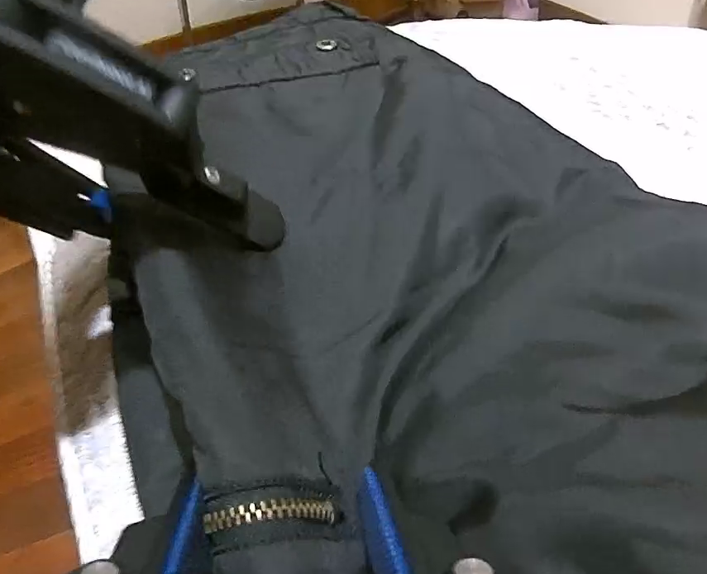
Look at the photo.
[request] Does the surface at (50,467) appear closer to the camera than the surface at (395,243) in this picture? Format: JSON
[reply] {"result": false}
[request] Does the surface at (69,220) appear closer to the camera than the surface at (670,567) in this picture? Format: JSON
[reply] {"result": false}
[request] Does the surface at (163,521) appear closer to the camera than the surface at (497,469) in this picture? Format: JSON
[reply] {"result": true}
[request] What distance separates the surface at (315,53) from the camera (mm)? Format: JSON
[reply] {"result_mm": 278}
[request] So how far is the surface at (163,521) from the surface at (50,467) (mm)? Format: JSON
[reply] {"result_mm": 775}
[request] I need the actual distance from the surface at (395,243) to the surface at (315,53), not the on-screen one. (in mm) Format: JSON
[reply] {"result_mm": 166}
